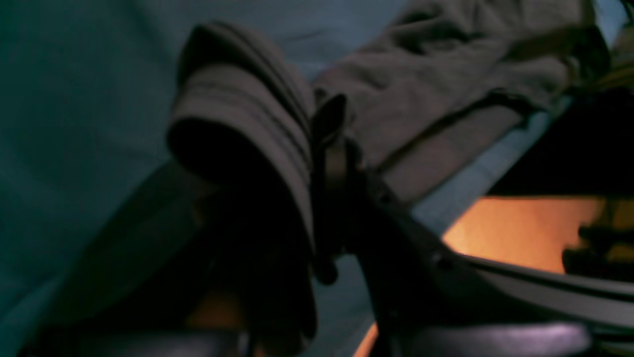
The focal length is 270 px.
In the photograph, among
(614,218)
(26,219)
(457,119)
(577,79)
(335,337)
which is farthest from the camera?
(614,218)

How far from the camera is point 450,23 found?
26.0cm

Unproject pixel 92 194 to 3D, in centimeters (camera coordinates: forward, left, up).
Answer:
(16.8, 14.5, -0.8)

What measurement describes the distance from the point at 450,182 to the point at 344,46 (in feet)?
0.53

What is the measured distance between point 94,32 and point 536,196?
4.030 ft

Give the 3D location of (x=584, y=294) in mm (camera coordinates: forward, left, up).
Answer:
(222, -220, -95)

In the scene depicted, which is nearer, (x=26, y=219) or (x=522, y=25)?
(x=26, y=219)

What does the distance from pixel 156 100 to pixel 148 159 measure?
4.1cm

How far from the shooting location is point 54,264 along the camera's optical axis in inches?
6.34

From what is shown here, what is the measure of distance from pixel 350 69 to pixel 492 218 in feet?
4.61

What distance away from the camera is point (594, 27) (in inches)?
13.00

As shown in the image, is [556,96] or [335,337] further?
[556,96]

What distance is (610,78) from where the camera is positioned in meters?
0.68

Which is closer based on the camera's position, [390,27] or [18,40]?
[18,40]

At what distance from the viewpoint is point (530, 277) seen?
0.26 metres

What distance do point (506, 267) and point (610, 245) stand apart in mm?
1837

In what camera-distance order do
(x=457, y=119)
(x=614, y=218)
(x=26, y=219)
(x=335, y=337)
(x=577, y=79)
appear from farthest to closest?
(x=614, y=218) → (x=577, y=79) → (x=457, y=119) → (x=335, y=337) → (x=26, y=219)

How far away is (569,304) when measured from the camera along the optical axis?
22.1 cm

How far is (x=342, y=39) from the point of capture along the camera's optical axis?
0.760 feet

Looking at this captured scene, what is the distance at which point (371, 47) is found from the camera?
240 millimetres

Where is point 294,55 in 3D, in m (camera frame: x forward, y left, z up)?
(0.217, 0.022, 0.102)

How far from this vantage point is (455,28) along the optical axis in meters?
0.26

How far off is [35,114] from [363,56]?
234 millimetres
